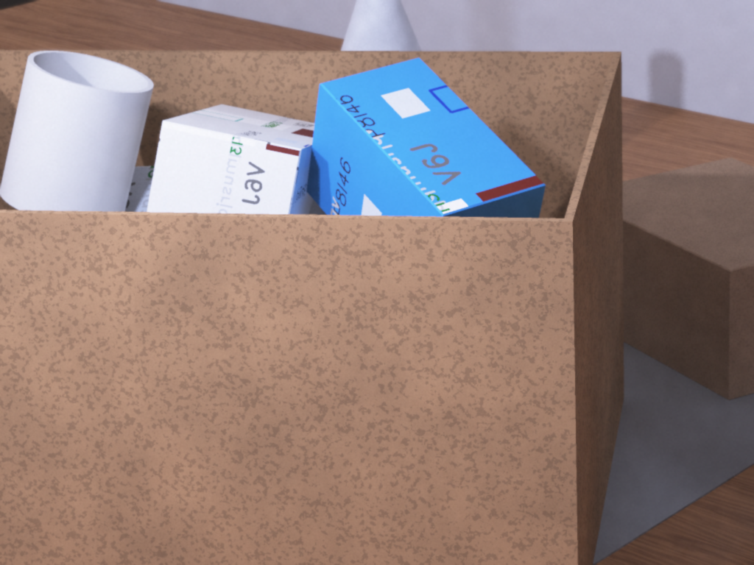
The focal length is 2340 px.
Distance between the mug @ (75, 134) and the box @ (693, 272) please
Report lengths in m. Answer in a sentence.
The box @ (693, 272) lies at a distance from the mug @ (75, 134) of about 0.396 metres.
What is the direct line distance between the spot at (518, 430) and the spot at (732, 162) (m)? Answer in a sentence.
In the real scene, the spot at (518, 430) and the spot at (732, 162) are separated by 0.517 metres, point to point.
What depth does the camera see the mug @ (75, 134) at (m)? Answer in a sentence.
The distance between the lens and the mug @ (75, 134) is 1.284 metres.
depth from camera for the box @ (693, 272)
Report lengths in m. Answer in a sentence.
The range from the camera to the box @ (693, 272) is 1.434 metres.
Which of the spot at (518, 430) or the spot at (732, 162) is the shorter distance from the camera? Answer in a sentence.
Of the spot at (518, 430) and the spot at (732, 162), the one in front from the camera's view is the spot at (518, 430).
If I'm looking through this camera, how far away is the spot at (380, 270) (m)? Answer in a sentence.
The z-distance from the camera to the spot at (380, 270) is 1.112 metres.
Guess how far the spot at (369, 551) is from the lens. Report lengths in m. Answer in a sentence.
From where the picture was taken, the spot at (369, 551) is about 1.167 metres away.
